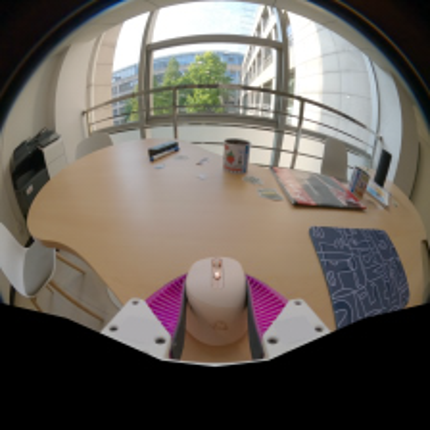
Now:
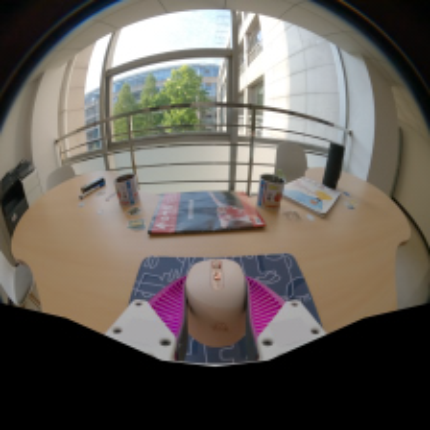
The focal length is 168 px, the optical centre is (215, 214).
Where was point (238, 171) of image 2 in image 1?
[283, 158]
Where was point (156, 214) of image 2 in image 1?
[283, 185]
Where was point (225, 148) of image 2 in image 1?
[270, 134]
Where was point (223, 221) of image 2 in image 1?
[341, 200]
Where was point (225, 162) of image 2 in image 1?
[269, 147]
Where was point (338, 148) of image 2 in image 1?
[388, 155]
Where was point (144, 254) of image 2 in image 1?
[303, 224]
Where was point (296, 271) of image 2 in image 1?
[390, 242]
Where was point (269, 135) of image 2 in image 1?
[313, 128]
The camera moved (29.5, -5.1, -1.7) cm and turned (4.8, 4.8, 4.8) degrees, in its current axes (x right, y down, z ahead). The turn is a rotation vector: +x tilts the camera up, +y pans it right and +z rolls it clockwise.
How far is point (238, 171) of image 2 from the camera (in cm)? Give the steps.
Same point in image 1: (283, 158)
Lens distortion: too large to triangulate
Depth ≈ 184.7 cm
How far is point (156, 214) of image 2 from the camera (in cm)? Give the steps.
Same point in image 1: (283, 185)
Lens distortion: too large to triangulate
Depth ≈ 43.9 cm
